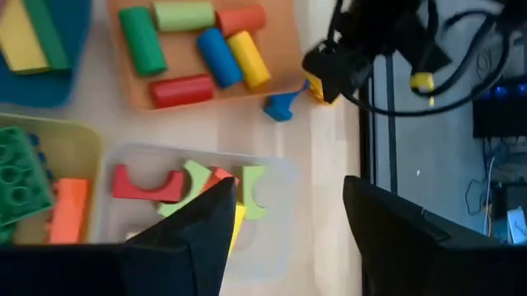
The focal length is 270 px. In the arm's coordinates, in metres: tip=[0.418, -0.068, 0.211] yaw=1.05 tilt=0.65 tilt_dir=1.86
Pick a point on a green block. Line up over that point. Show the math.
Green block: at (50, 37)
Where the gripper would land: (191, 182)
Offset right in the picture ≈ -0.123 m
Offset up in the picture ≈ 0.124 m
Picture right, in the arm's axes = (cos(yaw), sin(yaw)) = (cos(1.05), sin(1.05)) = (0.498, 0.867)
Picture up, in the arm's axes = (-sin(yaw), cos(yaw)) = (-0.867, 0.498)
Move = offset right × picture right + offset up × picture up = -0.123 × (0.498, 0.867) + 0.124 × (-0.867, 0.498) = (-0.169, -0.045) m
Target = tip + move = (0.418, -0.068) + (-0.169, -0.045) = (0.249, -0.113) m
Length of the move = √((-0.169)² + (-0.045)²) = 0.175 m
Already lined up (within 0.02 m)? 0.175 ≥ 0.02, so no
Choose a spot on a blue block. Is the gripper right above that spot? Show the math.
Blue block: at (212, 46)
Where the gripper would land: (191, 182)
Offset right in the picture ≈ 0.017 m
Offset up in the picture ≈ 0.146 m
Picture right, in the arm's axes = (cos(yaw), sin(yaw)) = (cos(1.05), sin(1.05)) = (0.498, 0.867)
Picture up, in the arm's axes = (-sin(yaw), cos(yaw)) = (-0.867, 0.498)
Move = offset right × picture right + offset up × picture up = 0.017 × (0.498, 0.867) + 0.146 × (-0.867, 0.498) = (-0.118, 0.087) m
Target = tip + move = (0.418, -0.068) + (-0.118, 0.087) = (0.300, 0.019) m
Length of the move = √((-0.118)² + 0.087²) = 0.147 m
Lined up (within 0.02 m)? 0.147 ≥ 0.02, so no
